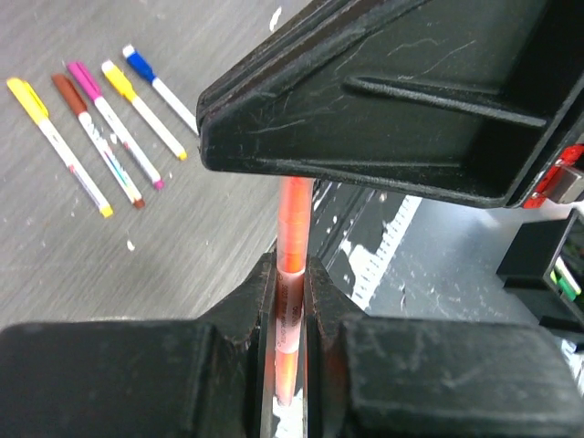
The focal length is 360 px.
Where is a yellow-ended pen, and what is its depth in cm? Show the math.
Position in the image: (114, 75)
Endpoints: (104, 62), (182, 159)
Apparent size = √((182 − 104)² + (159 − 62)²) = 124 px
Real size ≈ 11.4 cm
Depth = focal length × real size ÷ apparent size = 360 × 11.4 ÷ 124 = 33.1 cm
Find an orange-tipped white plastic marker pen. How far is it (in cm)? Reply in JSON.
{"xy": [295, 210], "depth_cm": 11.0}
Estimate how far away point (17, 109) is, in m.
0.315
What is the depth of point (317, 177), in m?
0.088
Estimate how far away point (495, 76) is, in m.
0.084
